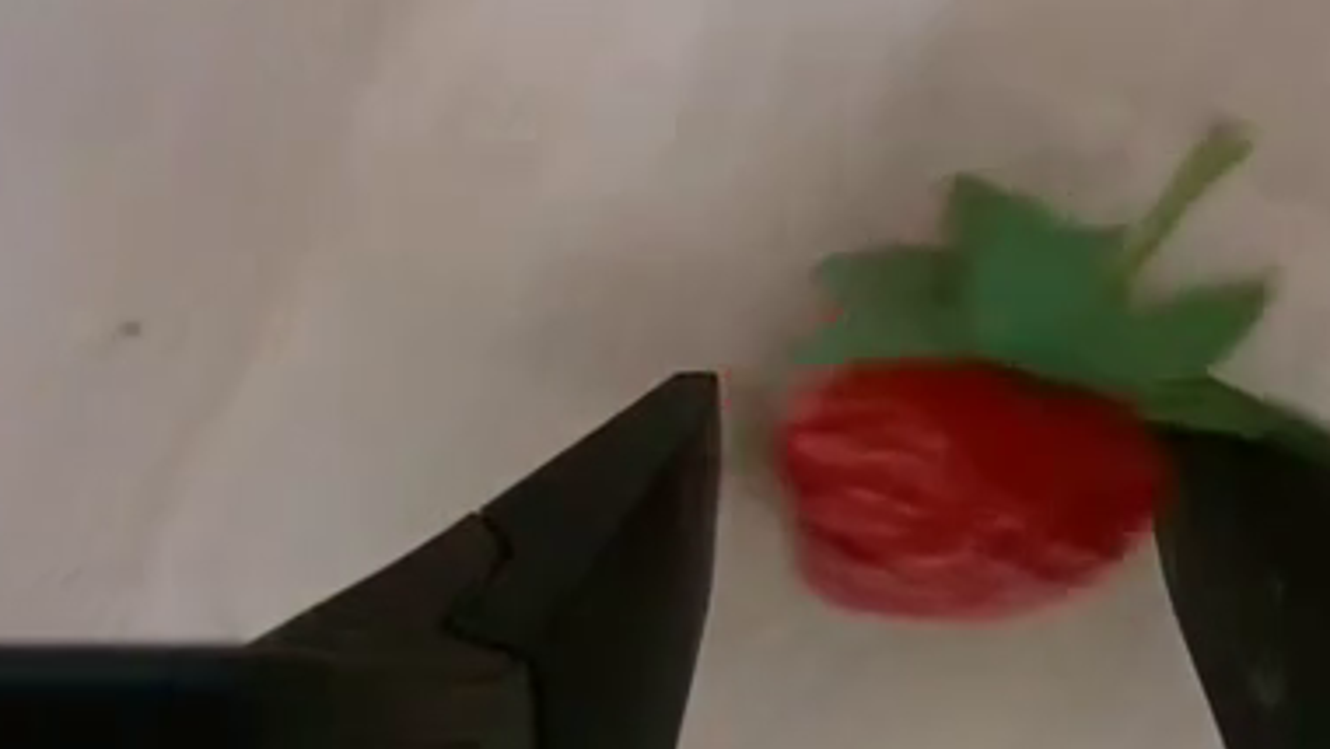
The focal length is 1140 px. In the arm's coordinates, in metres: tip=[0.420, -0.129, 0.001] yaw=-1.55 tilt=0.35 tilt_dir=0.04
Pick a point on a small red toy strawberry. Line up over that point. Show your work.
Small red toy strawberry: pixel (978, 474)
Where the gripper would land: (902, 421)
Error right in the image: about 0.005 m
Error up in the image: about -0.001 m
Image right, in the arm's axes = (cos(yaw), sin(yaw)) = (cos(-1.55), sin(-1.55)) = (0.021, -1.000)
Image up, in the arm's axes = (-sin(yaw), cos(yaw)) = (1.000, 0.021)
Move = error right * image right + error up * image up = 0.005 * (0.021, -1.000) + (-0.001) * (1.000, 0.021) = (-0.001, -0.005) m
Target = tip + move = (0.420, -0.129) + (-0.001, -0.005) = (0.419, -0.134) m
Distance to move = sqrt((-0.001)^2 + (-0.005)^2) = 0.005 m
Lined up before moving (within 0.02 m)? 0.005 < 0.02, so yes
